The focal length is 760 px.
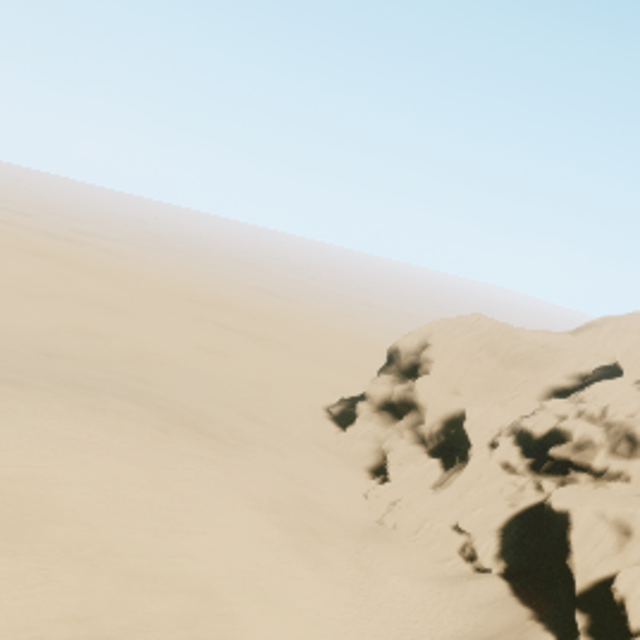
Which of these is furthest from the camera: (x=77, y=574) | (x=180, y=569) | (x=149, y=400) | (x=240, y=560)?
(x=149, y=400)

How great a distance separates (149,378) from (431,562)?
43424mm

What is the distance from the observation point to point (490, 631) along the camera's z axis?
39.2m

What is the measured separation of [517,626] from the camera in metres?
39.2

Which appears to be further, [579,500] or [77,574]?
[579,500]

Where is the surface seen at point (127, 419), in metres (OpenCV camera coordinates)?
(-12.31, 7.09, 53.60)

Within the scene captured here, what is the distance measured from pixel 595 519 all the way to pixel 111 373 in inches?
2096

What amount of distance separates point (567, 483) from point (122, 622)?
105 feet

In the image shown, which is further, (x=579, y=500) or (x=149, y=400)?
(x=149, y=400)

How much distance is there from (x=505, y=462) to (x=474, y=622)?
18165 mm

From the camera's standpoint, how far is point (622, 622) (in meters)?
33.7

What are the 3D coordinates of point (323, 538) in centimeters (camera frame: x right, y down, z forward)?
(29, 1389, 4709)

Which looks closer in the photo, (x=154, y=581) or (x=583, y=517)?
(x=154, y=581)

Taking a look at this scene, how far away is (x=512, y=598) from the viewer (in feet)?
142

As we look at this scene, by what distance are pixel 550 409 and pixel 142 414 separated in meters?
29.9

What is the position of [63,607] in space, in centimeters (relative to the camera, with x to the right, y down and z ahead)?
(-977, 1140, 3059)

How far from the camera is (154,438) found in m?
51.4

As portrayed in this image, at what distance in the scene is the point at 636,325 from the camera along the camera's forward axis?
249 feet

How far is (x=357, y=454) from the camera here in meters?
72.9

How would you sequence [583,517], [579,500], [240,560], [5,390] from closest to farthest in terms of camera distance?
[240,560]
[583,517]
[579,500]
[5,390]

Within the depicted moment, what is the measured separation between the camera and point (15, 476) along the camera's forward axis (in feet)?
125

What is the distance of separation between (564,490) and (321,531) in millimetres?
16346

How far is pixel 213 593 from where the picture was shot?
3564cm
